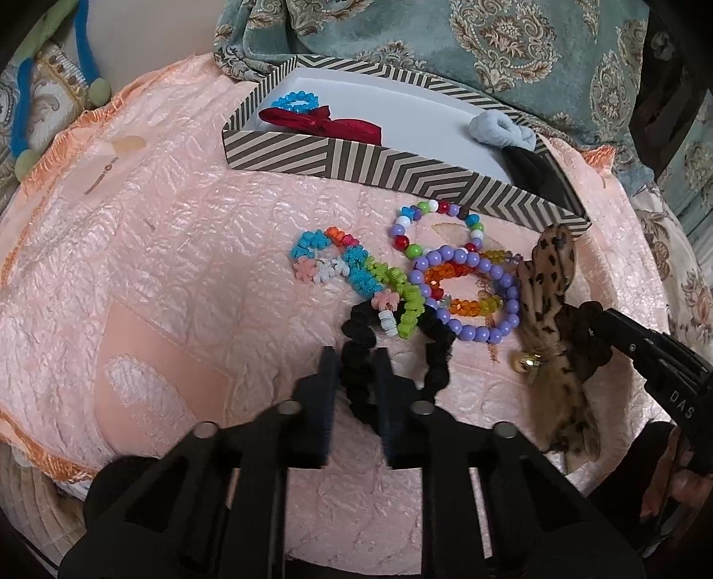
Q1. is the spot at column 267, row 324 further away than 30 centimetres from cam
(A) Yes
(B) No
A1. B

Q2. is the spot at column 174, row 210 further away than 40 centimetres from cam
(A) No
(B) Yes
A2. A

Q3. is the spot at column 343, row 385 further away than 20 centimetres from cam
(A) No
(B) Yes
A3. A

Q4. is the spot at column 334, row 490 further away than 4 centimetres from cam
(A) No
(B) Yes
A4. B

